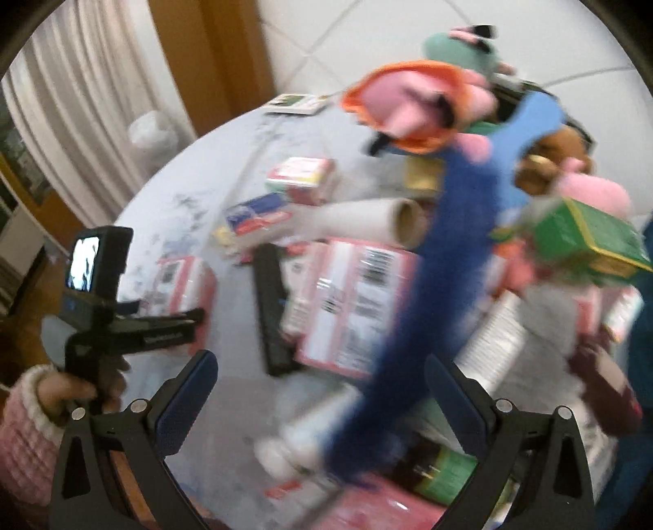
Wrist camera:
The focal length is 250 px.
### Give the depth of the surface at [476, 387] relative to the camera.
0.074 m

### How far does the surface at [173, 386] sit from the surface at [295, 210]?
0.304 m

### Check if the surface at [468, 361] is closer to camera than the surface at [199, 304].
yes

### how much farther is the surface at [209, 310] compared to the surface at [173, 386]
0.204 m

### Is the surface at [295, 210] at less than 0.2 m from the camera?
no

